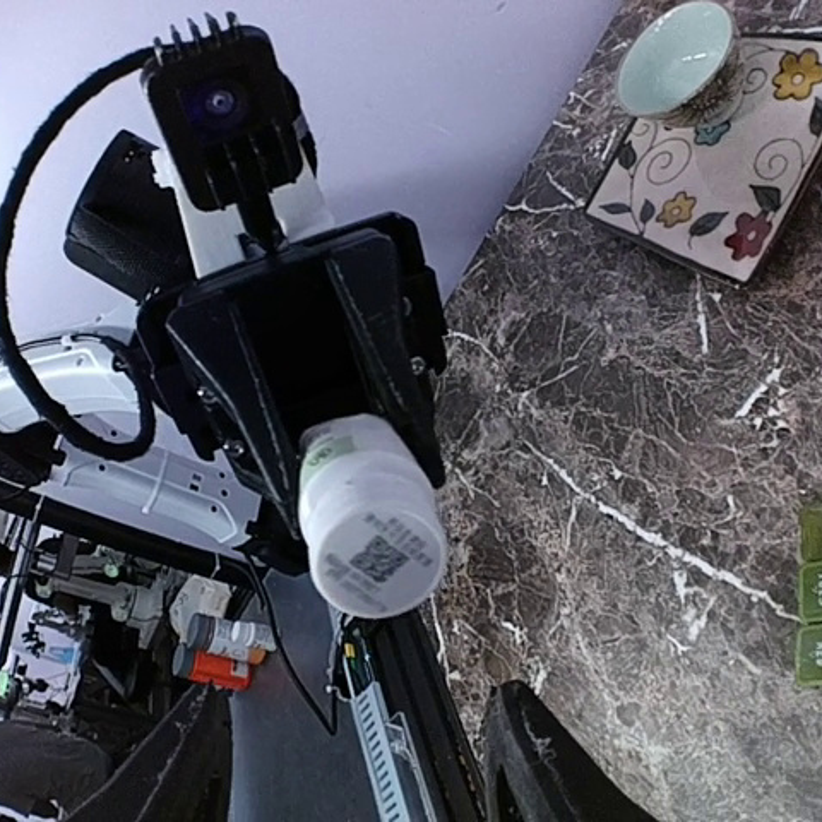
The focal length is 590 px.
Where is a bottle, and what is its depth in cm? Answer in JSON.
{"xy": [369, 523], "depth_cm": 10.2}
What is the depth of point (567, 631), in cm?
35.7
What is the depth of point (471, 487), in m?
0.52
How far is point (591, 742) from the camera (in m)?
0.30
